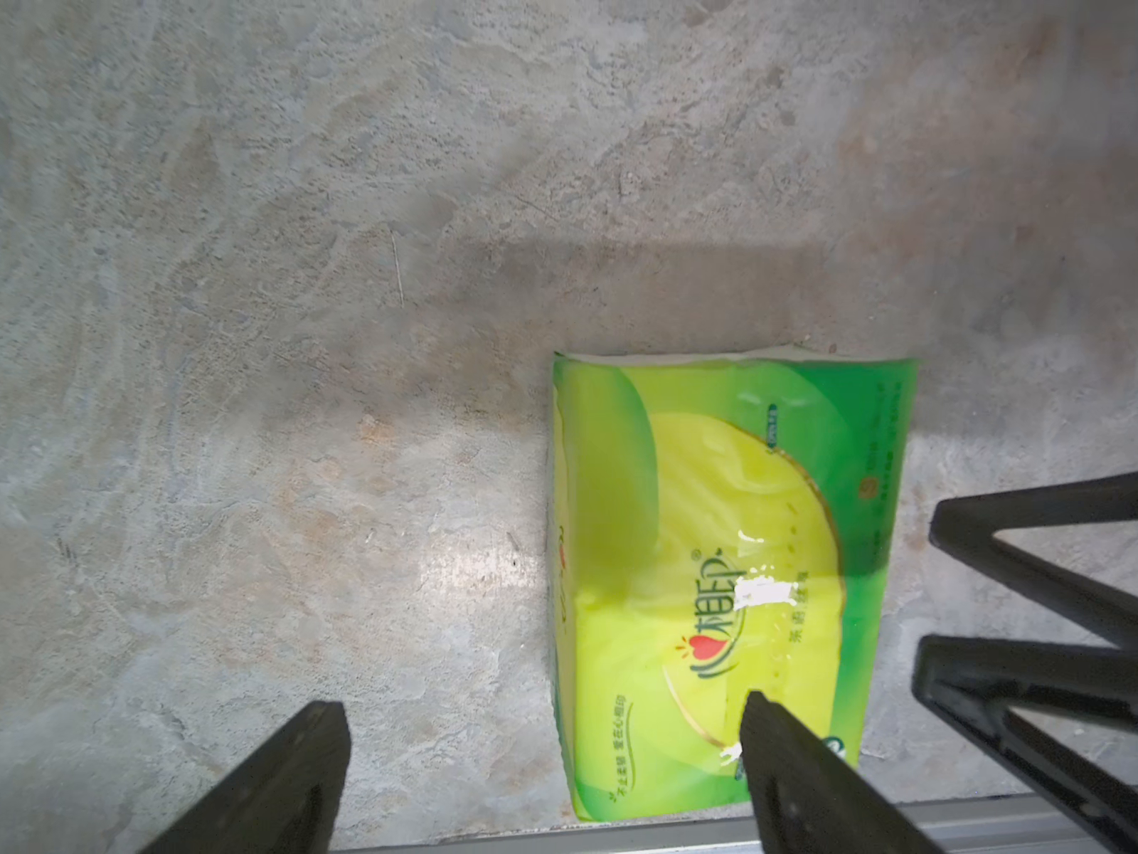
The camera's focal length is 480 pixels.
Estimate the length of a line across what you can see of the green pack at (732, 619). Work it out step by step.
Actual size ≈ 13.0 cm
Edge pixels: (732, 802), (734, 356)
Apparent size = √((734 − 732)² + (802 − 356)²) = 446 px
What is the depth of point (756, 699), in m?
0.092
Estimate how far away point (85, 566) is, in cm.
17.5
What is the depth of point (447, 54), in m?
0.154
